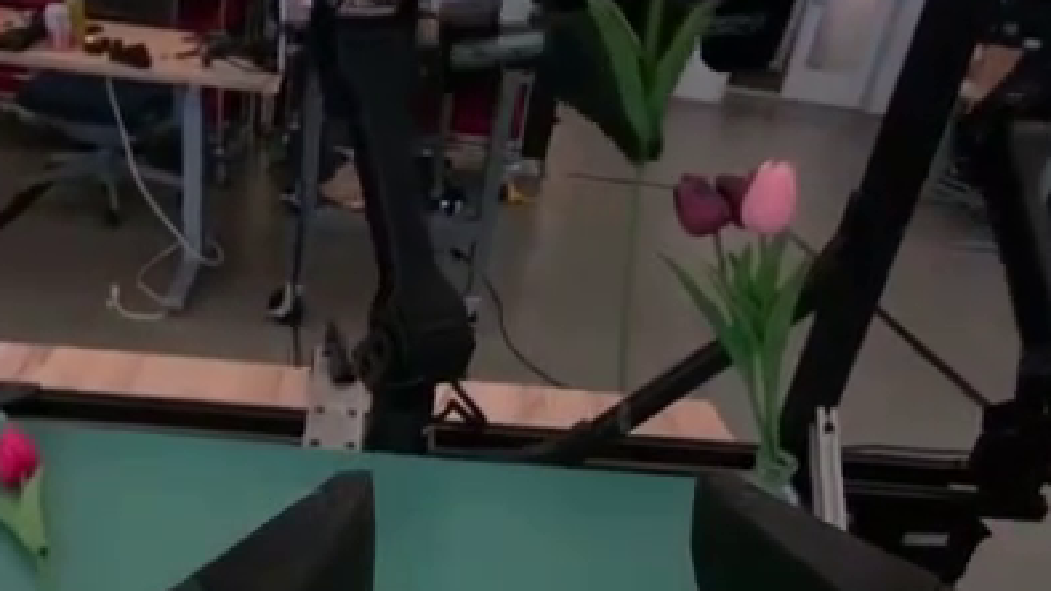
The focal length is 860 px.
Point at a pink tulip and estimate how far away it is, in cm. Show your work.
Position in the image: (770, 198)
Endpoints: (768, 163), (768, 235)
Apparent span = 235 - 163 = 72 px
Physical span ~ 4.7 cm
Distance from the camera = focal length * physical span / apparent span = 860 * 4.7 / 72 = 56.1 cm
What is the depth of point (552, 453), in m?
0.787
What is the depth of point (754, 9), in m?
0.455
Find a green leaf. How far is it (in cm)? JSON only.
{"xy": [623, 49], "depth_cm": 43.1}
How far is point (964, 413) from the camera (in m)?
3.059
